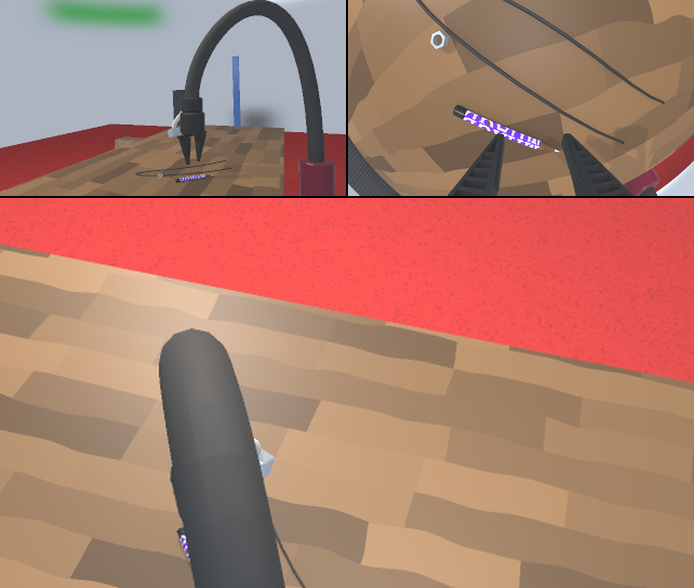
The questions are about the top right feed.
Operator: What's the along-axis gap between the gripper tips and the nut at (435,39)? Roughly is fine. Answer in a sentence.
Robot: Looking down the gripper's axis, the fingertips are behind the nut at (435,39) by 0.04 m.
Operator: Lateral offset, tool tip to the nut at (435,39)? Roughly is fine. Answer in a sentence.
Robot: The horizontal offset in the image from the tool tip to the nut at (435,39) is 0.08 m to the left.
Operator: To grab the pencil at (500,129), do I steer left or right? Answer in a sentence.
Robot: In this image, the pencil at (500,129) sits on the gripper's left.
